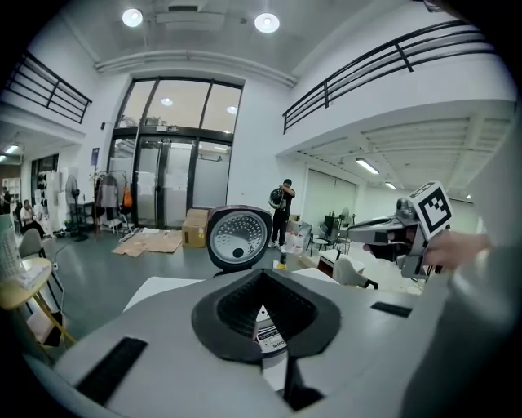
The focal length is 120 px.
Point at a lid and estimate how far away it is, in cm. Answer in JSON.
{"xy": [239, 237], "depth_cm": 47.7}
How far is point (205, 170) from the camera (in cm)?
294.8
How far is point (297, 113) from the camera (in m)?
2.543
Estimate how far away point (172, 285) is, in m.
0.509
